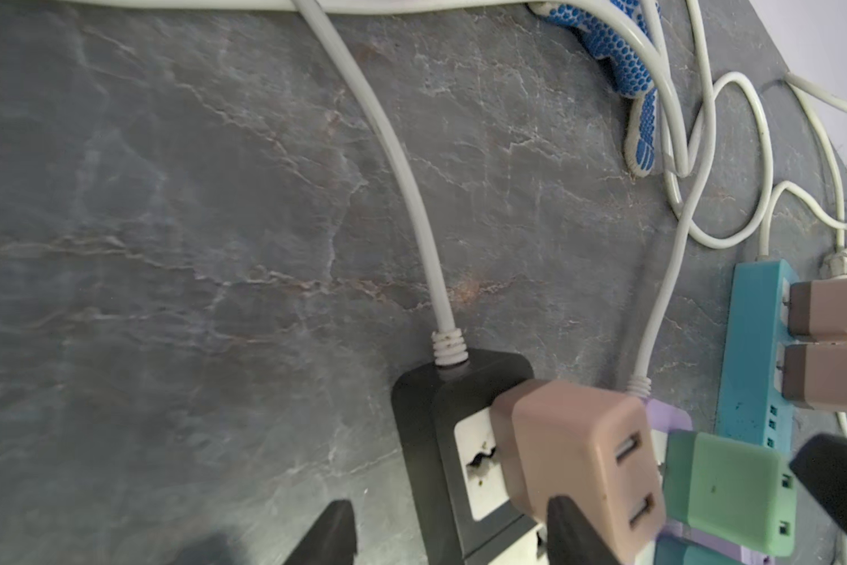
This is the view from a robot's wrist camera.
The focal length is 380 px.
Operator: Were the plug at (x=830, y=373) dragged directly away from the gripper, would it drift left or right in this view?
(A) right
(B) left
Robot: (A) right
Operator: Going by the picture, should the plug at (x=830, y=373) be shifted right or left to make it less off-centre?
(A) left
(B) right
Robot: (A) left
